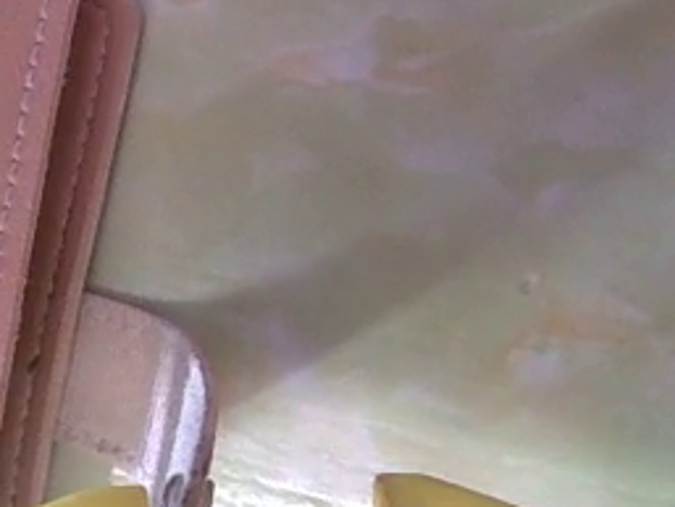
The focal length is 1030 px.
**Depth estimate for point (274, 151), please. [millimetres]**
About 131 mm

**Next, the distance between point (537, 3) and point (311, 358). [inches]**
About 2.1 in

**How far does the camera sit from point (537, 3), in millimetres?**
About 122 mm

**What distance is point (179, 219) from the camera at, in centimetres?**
About 13.6 cm

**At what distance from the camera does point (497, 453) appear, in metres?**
About 0.134 m

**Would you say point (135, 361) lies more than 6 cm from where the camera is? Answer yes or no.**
Yes

